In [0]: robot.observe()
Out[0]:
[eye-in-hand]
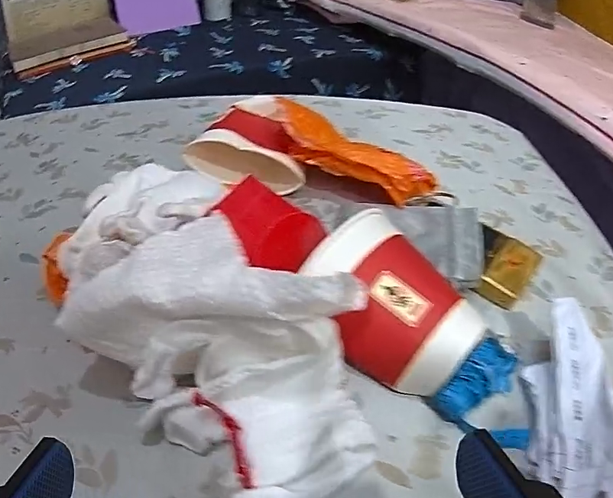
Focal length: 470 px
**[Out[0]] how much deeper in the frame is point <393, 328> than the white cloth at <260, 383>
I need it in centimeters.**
3.1 centimetres farther.

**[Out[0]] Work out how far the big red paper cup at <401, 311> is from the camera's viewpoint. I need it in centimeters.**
Estimated at 21.1 centimetres.

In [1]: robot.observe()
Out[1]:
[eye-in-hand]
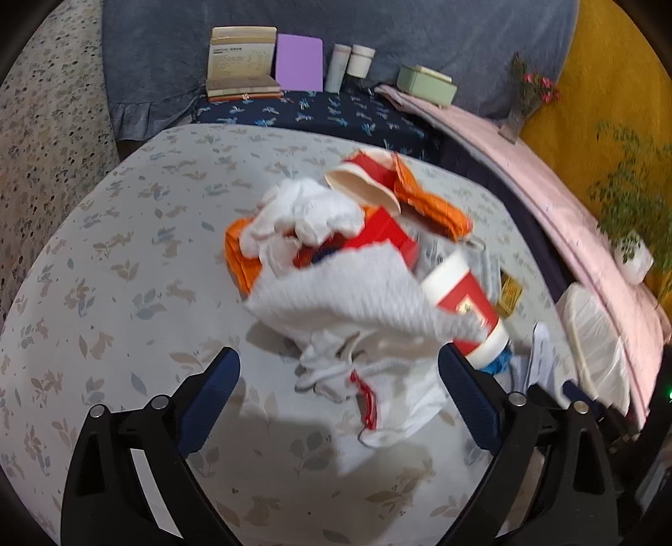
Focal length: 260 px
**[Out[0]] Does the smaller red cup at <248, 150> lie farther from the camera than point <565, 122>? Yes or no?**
No.

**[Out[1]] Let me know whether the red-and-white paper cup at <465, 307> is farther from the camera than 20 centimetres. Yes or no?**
No.

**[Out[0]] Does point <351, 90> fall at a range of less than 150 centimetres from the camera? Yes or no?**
Yes.

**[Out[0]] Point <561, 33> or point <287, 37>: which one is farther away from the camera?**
Point <561, 33> is further away.

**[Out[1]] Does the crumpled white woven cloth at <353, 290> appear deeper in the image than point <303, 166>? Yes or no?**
No.

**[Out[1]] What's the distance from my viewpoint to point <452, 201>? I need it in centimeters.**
Roughly 34.8 centimetres from the viewpoint.

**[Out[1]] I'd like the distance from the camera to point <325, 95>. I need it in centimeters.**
69.9 centimetres.

